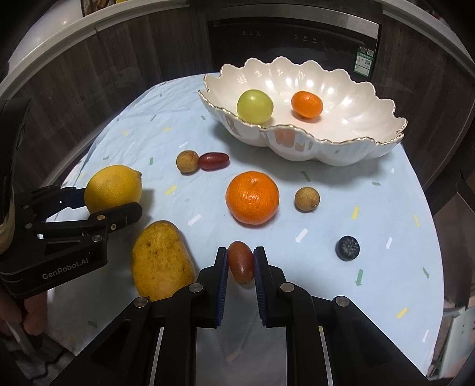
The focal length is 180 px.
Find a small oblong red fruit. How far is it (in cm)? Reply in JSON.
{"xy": [241, 264], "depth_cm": 10.7}
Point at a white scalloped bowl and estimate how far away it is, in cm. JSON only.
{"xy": [297, 145], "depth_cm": 13.9}
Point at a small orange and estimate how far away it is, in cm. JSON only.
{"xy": [306, 104], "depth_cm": 21.1}
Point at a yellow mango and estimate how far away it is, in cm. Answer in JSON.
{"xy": [161, 261], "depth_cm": 11.2}
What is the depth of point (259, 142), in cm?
17.2
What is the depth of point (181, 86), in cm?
35.8
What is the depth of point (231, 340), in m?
0.106
